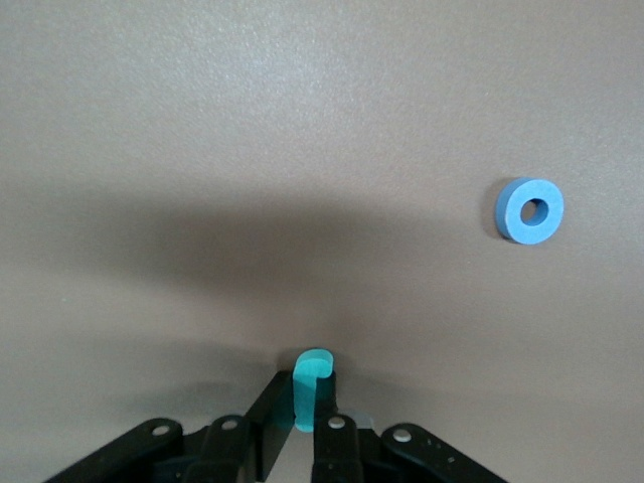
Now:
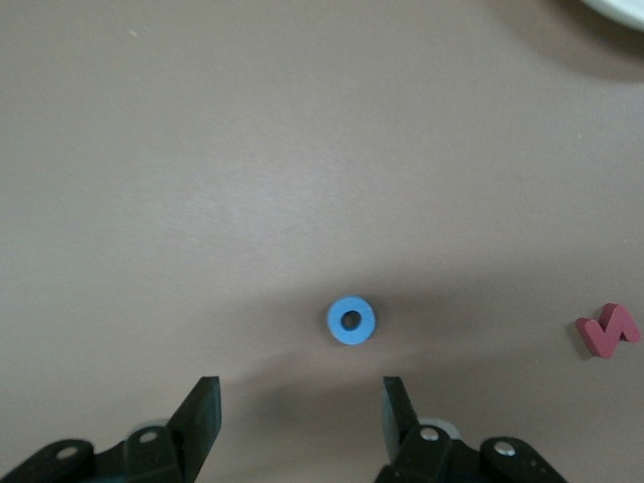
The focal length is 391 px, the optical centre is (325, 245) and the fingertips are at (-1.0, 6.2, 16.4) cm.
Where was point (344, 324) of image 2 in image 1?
[523, 217]
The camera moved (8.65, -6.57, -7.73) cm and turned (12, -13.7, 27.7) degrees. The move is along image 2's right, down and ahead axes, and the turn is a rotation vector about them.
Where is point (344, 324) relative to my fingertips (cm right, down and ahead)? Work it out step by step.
In image 1: (523, 217)
Lens distortion: small
With the camera's turn undone = (523, 217) rotated by (-12, 13.7, -27.7) degrees = (627, 172)
Parallax in x = 627 − 344 = 283 px
Pixels from centre = 627 − 325 = 302 px
Depth = (focal length × move right − pixels from centre × move ahead) / parallax = (391 × 8.65 − 302 × (-7.73)) / 283 = (3382.15 − (-2334.46)) / 283 = 5716.61 / 283 = 20.2 cm
Right of the camera = (x − centre x) × depth / focal length = (344 − 325) × 20.2 / 391 = 1.0 cm
Down from the camera = (y − centre y) × depth / focal length = (324 − 245) × 20.2 / 391 = 4.1 cm
Offset = (right, down, depth) − fingertips = (1.0, 4.1, 20.2) − (-1.0, 6.2, 16.4) = (2.0, -2.1, 3.8) cm
Between the fingers? no
